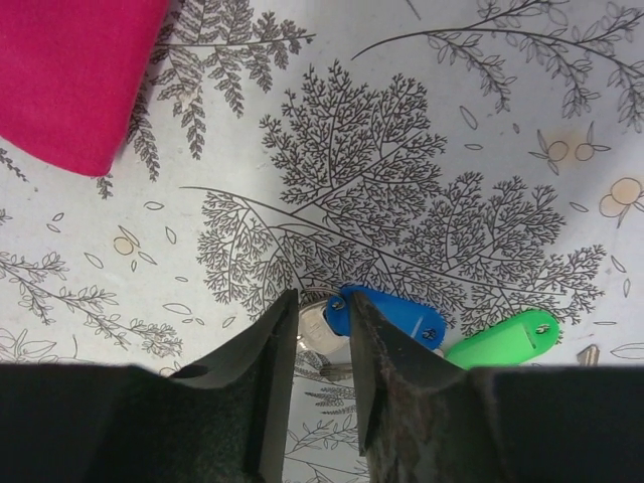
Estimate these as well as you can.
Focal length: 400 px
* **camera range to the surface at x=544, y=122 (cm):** 12.6
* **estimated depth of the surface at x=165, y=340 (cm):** 16.4
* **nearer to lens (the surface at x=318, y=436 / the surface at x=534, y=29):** surface at x=534, y=29
